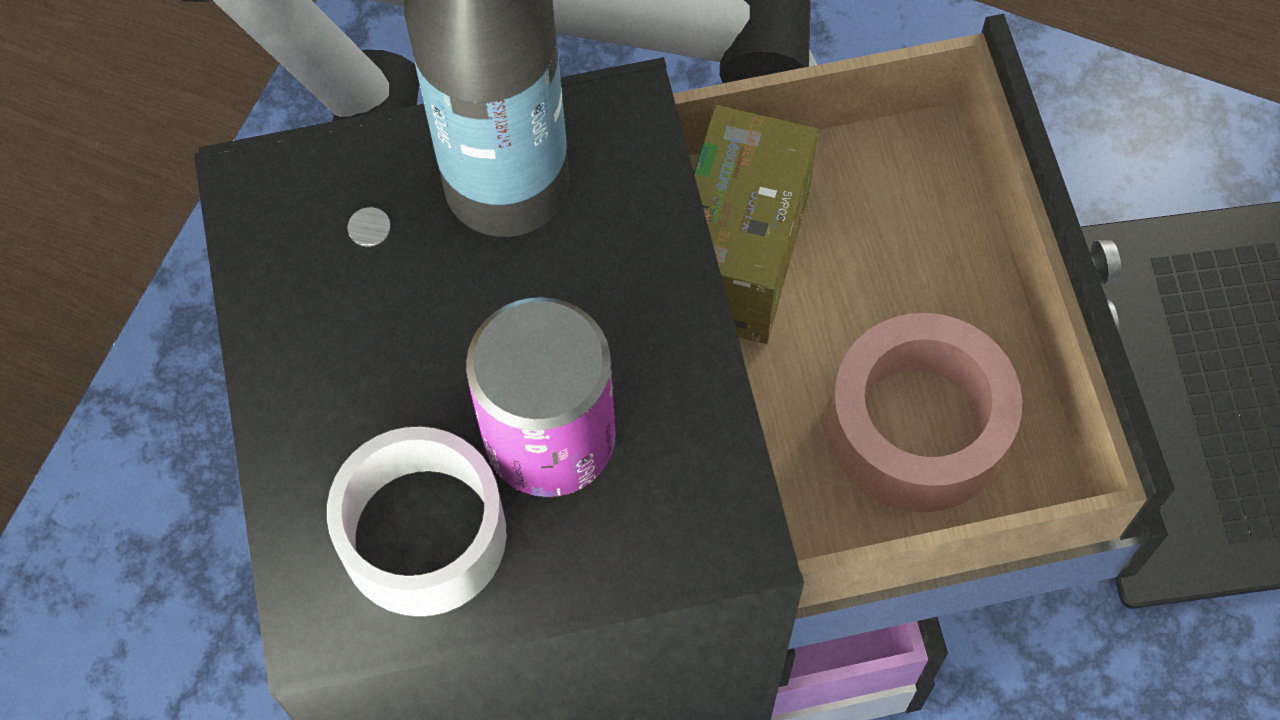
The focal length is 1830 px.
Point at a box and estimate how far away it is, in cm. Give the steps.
Position in the image: (754, 207)
Edge pixels: (705, 214), (796, 237)
Size in pixels = √((796 − 705)² + (237 − 214)²) = 94 px
True size ≈ 5.7 cm
Distance = focal length × true size / size in pixels = 1830 × 5.7 / 94 = 111.0 cm
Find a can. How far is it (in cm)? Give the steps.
Position in the image: (543, 395)
Edge pixels: (474, 402), (612, 392)
Size in pixels = √((612 − 474)² + (402 − 392)²) = 138 px
True size ≈ 7.0 cm
Distance = focal length × true size / size in pixels = 1830 × 7.0 / 138 = 92.8 cm
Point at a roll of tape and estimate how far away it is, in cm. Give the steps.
Position in the image: (396, 463)
Edge pixels: (393, 430), (439, 612)
Size in pixels = √((439 − 393)² + (612 − 430)²) = 188 px
True size ≈ 10.1 cm
Distance = focal length × true size / size in pixels = 1830 × 10.1 / 188 = 98.3 cm
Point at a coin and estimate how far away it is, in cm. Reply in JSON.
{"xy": [369, 226], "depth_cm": 108.9}
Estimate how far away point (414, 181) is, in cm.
110.3
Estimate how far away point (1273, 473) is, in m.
1.520
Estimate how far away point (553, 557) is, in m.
1.007
